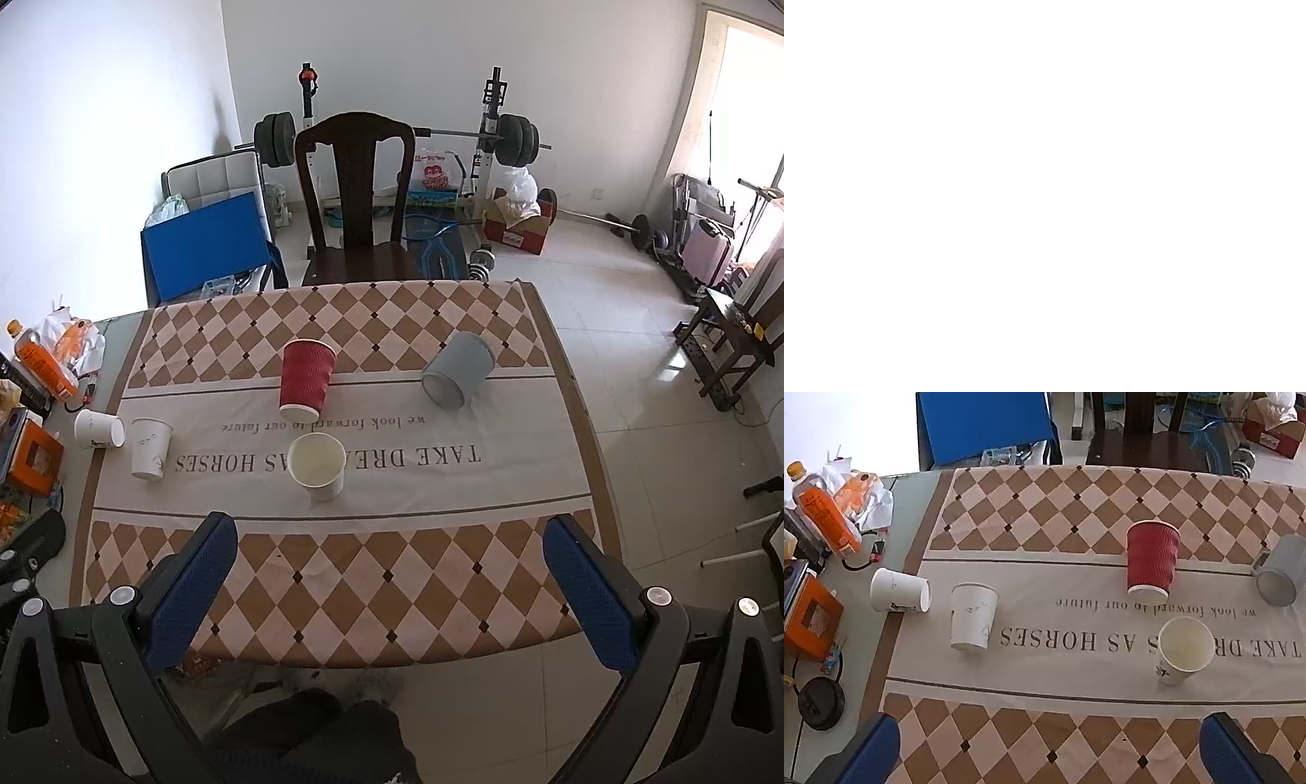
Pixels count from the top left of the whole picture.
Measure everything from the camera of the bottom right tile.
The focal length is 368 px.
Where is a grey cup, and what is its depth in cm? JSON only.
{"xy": [1284, 577], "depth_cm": 48.3}
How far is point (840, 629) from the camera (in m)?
0.59
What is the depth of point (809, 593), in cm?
51.0
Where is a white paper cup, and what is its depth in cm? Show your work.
Pixel: (974, 616)
Edge pixels: (970, 650), (975, 583)
Span in pixels = √((975 − 970)² + (650 − 583)²) = 67 px
True span ≈ 9.7 cm
Distance from the camera = focal length × true span ÷ span in pixels = 368 × 9.7 ÷ 67 = 53.3 cm
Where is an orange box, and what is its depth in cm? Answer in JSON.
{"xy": [806, 618], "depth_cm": 50.6}
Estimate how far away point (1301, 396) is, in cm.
172.1
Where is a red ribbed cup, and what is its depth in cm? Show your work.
Pixel: (1153, 567)
Edge pixels: (1152, 519), (1152, 605)
Span in pixels = 605 − 519 = 86 px
True span ≈ 12.9 cm
Distance from the camera = focal length × true span ÷ span in pixels = 368 × 12.9 ÷ 86 = 55.2 cm
